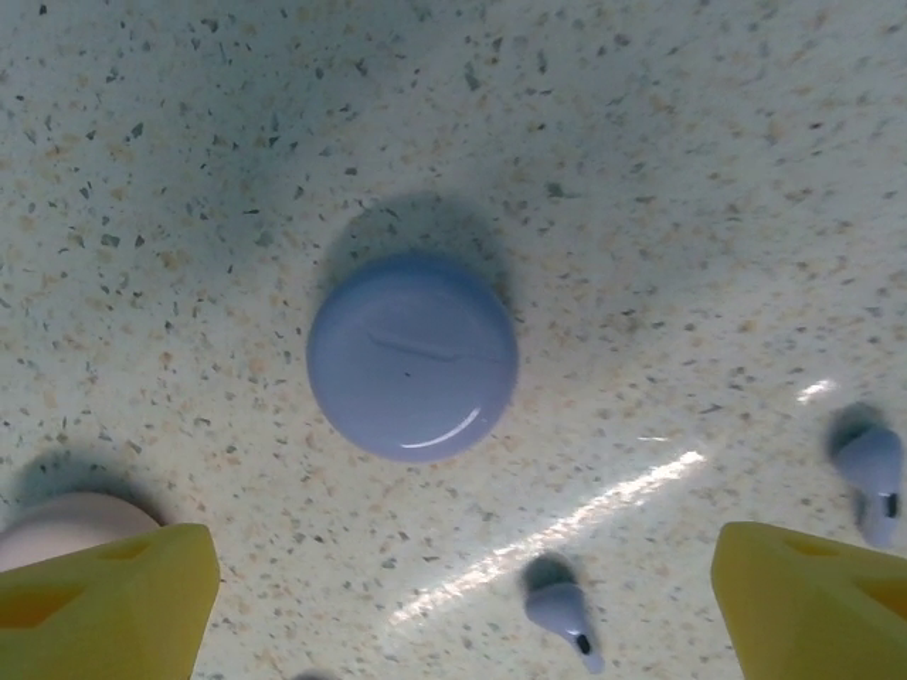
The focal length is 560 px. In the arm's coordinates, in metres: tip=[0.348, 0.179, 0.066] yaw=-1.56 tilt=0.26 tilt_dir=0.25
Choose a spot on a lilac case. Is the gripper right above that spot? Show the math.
Lilac case: pixel (411, 356)
Where the gripper would land: (472, 460)
Offset right in the image ~ -0.013 m
Offset up in the image ~ 0.026 m
Image right, in the arm's axes = (cos(yaw), sin(yaw)) = (cos(-1.56), sin(-1.56)) = (0.011, -1.000)
Image up, in the arm's axes = (-sin(yaw), cos(yaw)) = (1.000, 0.011)
Move = offset right * image right + offset up * image up = -0.013 * (0.011, -1.000) + 0.026 * (1.000, 0.011) = (0.026, 0.013) m
New position = tip + move = (0.348, 0.179) + (0.026, 0.013) = (0.374, 0.192) m
Distance to move = sqrt(0.026**2 + 0.013**2) = 0.029 m
Lined up (within 0.02 m)? 0.029 >= 0.02, so no
